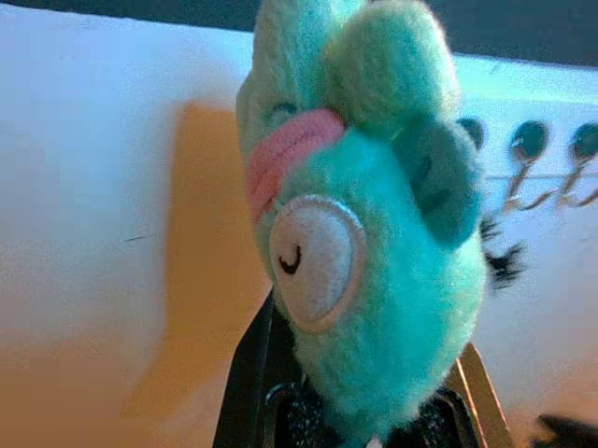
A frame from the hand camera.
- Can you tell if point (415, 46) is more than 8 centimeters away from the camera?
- No
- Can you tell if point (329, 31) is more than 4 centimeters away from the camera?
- Yes
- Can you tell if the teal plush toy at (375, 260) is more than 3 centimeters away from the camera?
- Yes
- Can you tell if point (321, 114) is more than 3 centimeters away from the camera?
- Yes
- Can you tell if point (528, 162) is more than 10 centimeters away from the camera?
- Yes
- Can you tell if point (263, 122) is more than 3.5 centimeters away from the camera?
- Yes
